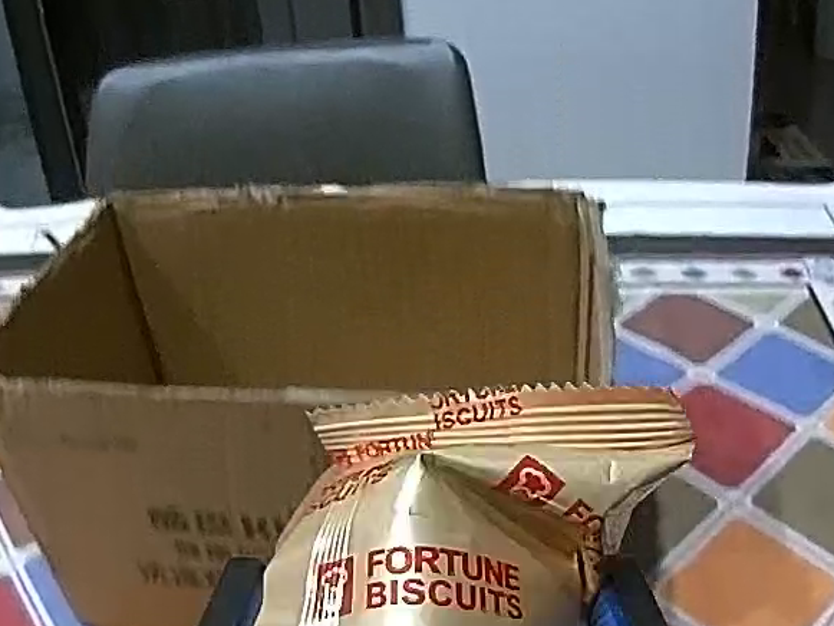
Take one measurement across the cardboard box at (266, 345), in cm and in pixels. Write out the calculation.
Actual size ≈ 24.6 cm
Opposite edges: (15, 499), (520, 190)
Apparent size = √((520 - 15)² + (499 - 190)²) = 592 px
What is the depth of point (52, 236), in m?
0.740
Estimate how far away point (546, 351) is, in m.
0.421
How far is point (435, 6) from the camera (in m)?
1.379
